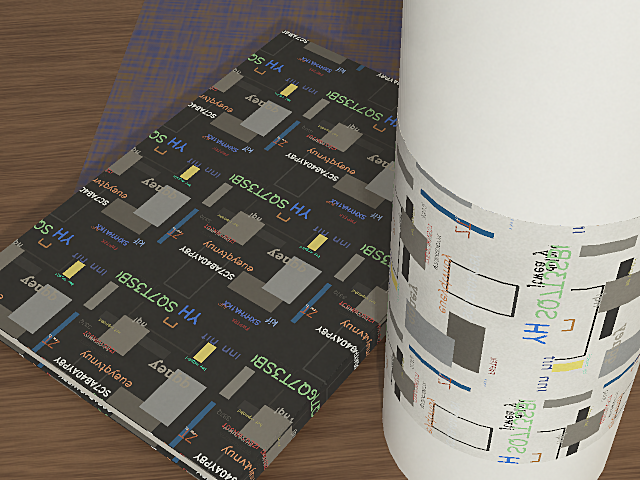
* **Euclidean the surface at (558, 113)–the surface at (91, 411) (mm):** 247
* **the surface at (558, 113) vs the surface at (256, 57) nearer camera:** surface at (558, 113)
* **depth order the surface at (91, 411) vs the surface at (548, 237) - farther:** surface at (91, 411)
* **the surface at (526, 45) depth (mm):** 244
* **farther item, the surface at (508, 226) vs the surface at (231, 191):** surface at (231, 191)
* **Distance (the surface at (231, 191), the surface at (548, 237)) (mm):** 233
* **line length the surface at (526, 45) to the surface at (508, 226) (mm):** 58
